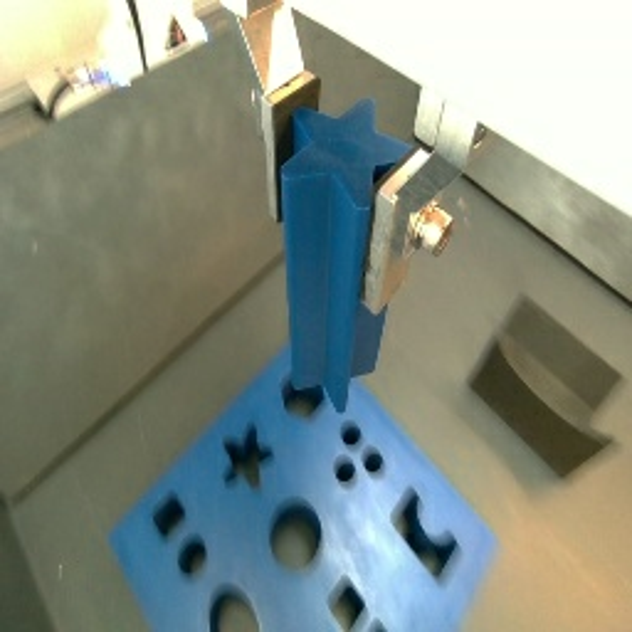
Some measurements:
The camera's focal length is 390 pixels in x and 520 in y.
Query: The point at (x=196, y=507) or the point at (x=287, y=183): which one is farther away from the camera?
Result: point at (x=196, y=507)
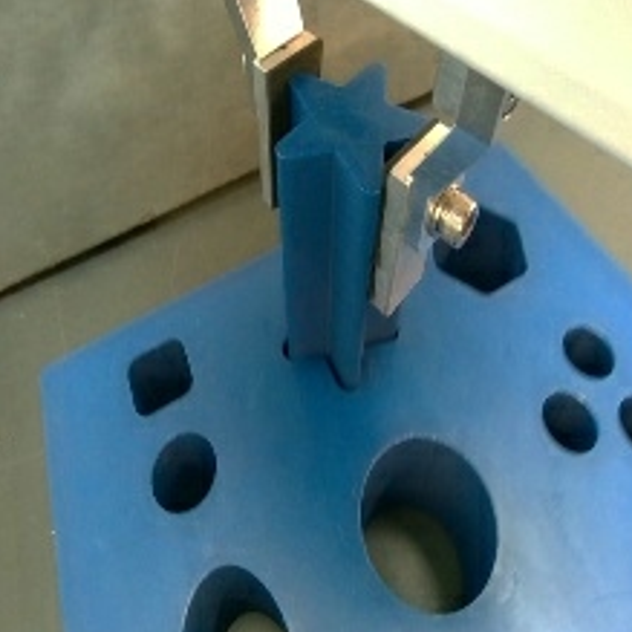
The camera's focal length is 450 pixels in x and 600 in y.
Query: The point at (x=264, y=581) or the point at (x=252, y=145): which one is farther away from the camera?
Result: point at (x=252, y=145)
